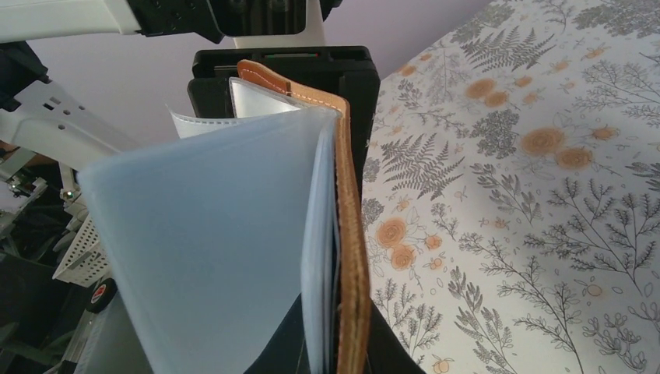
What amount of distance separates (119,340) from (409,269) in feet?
1.853

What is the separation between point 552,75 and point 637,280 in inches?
10.76

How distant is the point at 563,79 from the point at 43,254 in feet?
11.309

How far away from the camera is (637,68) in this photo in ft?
1.159

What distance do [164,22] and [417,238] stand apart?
0.313 meters

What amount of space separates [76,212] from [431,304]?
53.28 inches

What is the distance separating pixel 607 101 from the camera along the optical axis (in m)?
0.349

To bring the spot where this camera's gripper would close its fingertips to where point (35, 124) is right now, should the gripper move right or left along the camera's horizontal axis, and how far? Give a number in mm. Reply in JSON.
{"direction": "left", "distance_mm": 285}

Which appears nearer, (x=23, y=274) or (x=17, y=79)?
(x=17, y=79)

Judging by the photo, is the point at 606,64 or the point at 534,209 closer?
the point at 534,209

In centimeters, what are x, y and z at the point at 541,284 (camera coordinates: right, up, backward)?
(17.7, -8.0, -28.0)

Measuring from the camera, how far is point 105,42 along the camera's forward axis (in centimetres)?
56.6

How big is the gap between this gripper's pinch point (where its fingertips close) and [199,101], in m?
0.124

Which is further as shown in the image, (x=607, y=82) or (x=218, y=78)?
(x=607, y=82)

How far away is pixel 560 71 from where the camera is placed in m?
0.411

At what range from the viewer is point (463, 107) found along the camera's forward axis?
472 mm

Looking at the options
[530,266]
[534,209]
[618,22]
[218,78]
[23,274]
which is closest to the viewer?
[218,78]

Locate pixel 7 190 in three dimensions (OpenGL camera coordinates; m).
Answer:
(-2.925, -0.005, -2.989)

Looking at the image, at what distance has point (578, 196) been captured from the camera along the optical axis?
0.306m

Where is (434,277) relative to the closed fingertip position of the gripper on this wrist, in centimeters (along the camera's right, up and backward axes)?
(10.3, -5.5, -24.4)

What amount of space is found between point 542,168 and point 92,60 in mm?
709

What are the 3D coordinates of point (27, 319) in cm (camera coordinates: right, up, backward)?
(-157.1, -67.0, -171.3)

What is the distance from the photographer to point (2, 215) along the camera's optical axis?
2.890 m

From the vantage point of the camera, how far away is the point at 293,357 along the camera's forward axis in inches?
2.33

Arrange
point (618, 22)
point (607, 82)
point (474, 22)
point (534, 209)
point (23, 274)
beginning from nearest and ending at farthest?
point (534, 209) → point (607, 82) → point (618, 22) → point (474, 22) → point (23, 274)

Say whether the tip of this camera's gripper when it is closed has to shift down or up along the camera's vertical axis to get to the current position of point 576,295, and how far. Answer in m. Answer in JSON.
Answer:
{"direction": "down", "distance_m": 0.049}

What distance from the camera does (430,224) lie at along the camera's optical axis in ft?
1.255
